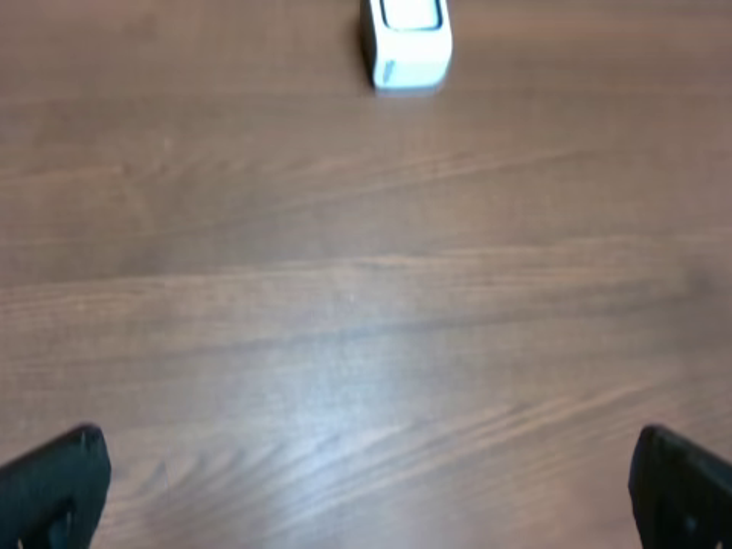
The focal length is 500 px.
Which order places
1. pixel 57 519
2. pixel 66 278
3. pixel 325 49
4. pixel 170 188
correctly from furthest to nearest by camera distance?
1. pixel 325 49
2. pixel 170 188
3. pixel 66 278
4. pixel 57 519

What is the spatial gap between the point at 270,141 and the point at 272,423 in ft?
0.955

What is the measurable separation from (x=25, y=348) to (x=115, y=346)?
0.070 metres

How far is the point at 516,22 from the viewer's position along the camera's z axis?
2.216 ft

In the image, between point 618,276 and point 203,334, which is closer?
point 203,334

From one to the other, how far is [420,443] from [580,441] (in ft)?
0.515

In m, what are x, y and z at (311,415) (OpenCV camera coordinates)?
(-0.047, 0.123, 0.430)

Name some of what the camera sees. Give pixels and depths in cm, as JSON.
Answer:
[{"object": "scanner", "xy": [407, 37], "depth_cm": 53.7}]

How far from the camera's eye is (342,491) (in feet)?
1.348

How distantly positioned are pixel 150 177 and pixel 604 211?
0.500 meters

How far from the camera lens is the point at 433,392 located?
0.458 metres

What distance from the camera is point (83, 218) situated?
45.8cm

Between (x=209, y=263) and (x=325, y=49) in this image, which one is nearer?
(x=209, y=263)

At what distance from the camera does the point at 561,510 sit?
0.439 metres

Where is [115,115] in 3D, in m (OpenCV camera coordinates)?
(-0.259, -0.164, 0.506)

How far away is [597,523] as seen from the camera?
0.440 metres

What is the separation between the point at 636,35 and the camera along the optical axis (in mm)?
714

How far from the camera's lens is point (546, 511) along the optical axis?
43.6 cm
